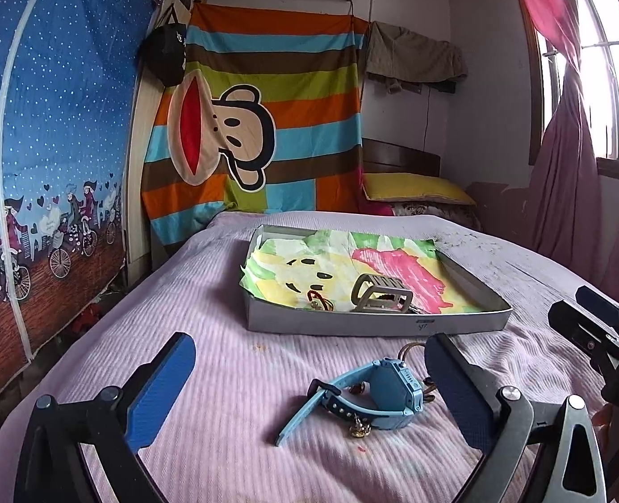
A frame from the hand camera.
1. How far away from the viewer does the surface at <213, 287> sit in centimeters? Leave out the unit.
28
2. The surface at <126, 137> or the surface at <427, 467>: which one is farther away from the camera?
surface at <126, 137>
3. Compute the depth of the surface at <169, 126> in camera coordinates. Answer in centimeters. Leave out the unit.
123
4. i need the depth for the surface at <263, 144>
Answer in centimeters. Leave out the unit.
153
